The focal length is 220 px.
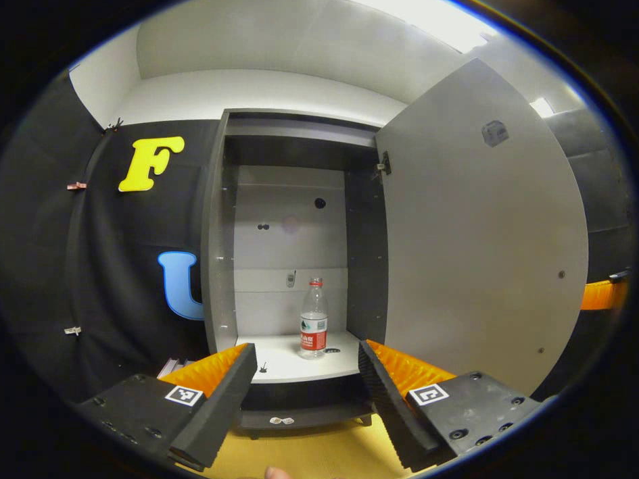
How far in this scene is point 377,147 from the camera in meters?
0.464

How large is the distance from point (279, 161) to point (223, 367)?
1.983ft

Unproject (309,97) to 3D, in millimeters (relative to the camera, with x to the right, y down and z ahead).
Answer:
(-45, -978, 1047)

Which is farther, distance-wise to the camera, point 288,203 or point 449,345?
point 288,203

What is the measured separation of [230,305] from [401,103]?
201.1 centimetres

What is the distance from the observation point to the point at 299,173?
666 mm

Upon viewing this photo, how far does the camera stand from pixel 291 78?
101.7cm

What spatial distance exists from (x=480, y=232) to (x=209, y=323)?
0.430 m

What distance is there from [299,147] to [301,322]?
470mm

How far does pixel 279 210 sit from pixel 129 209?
0.627m

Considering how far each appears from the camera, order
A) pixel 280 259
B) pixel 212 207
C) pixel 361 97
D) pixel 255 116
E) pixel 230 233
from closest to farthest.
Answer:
pixel 212 207 < pixel 255 116 < pixel 230 233 < pixel 280 259 < pixel 361 97

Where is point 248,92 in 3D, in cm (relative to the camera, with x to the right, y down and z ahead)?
(-38.1, -94.5, 89.7)

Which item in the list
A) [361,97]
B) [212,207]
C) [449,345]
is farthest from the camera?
[361,97]

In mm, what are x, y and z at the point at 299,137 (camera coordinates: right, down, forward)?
(-39, -248, 415)

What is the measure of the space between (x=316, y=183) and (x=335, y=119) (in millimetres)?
276

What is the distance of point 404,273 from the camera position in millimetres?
377

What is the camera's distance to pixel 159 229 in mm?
647

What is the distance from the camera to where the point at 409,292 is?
356 millimetres

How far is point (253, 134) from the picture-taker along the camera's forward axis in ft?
1.263

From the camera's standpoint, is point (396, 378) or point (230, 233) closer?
point (396, 378)

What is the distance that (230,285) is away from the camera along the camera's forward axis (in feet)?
1.635

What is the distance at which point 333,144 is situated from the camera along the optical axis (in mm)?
457

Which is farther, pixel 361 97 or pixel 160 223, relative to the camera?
pixel 361 97
